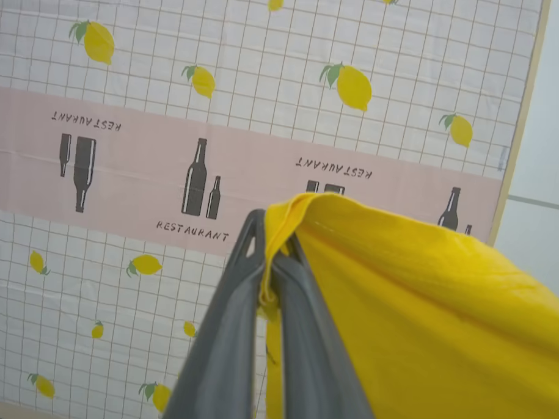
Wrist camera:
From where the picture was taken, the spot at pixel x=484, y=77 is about 26.6 inches away.
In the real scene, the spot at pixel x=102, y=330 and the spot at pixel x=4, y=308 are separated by 10.7 inches, point to point.
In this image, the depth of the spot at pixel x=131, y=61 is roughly 24.7 inches.
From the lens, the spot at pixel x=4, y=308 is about 27.8 inches away.
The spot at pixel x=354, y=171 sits 27.3 inches from the camera.
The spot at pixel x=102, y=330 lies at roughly 28.5 inches from the camera.
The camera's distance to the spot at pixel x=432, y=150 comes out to 27.4 inches.
